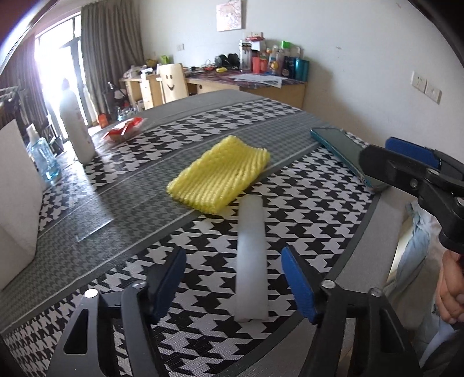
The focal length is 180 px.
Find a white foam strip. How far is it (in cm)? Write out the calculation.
Location: (250, 258)
Endpoints: (236, 258), (266, 258)
Size in the image = 266 - 236 = 30 px
Physical size: about 2.1 cm
Depth = focal length * physical size / size in the image = 180 * 2.1 / 30 = 12.6 cm
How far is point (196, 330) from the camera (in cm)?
9.3
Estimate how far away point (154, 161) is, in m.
0.216
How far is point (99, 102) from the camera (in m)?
2.085
